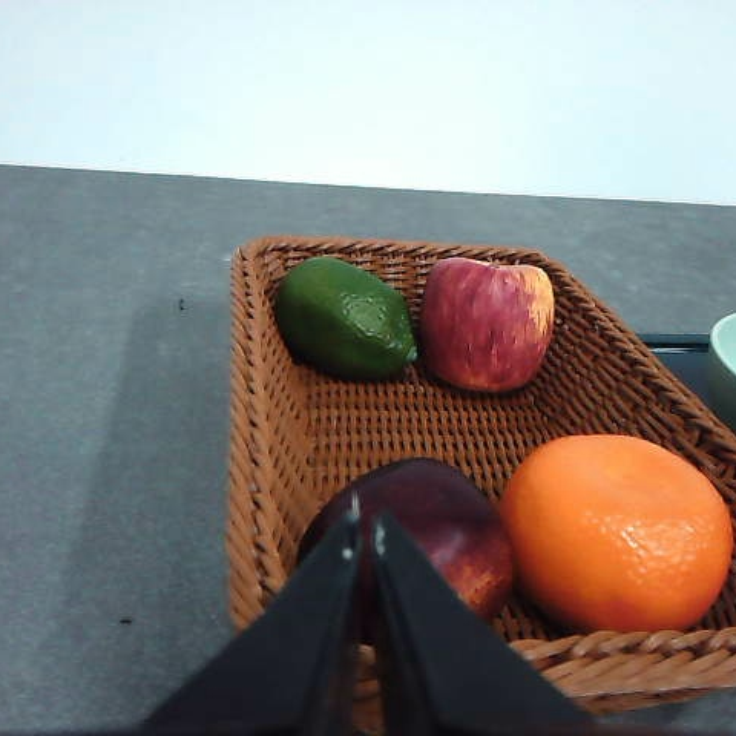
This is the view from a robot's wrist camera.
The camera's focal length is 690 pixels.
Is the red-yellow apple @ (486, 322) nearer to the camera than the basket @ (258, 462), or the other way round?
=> the basket
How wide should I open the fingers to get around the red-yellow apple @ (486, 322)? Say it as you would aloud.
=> seven centimetres
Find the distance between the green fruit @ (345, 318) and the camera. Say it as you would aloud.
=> thirty-five centimetres
